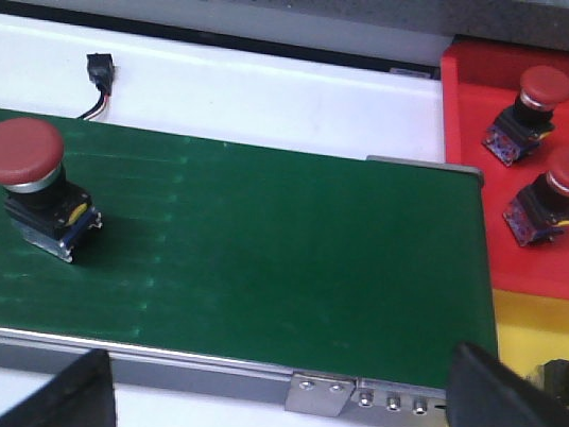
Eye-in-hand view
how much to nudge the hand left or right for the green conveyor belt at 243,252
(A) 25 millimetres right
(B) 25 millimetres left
(B)
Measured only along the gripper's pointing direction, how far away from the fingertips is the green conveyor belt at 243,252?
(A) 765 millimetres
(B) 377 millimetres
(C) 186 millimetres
(C)
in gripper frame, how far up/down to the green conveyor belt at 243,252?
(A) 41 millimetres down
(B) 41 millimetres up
(A)
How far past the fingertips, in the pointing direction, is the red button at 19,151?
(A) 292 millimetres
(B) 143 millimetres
(B)
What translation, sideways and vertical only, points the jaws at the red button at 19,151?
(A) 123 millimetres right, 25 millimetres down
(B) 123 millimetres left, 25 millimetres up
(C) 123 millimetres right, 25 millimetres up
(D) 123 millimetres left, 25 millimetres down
(B)
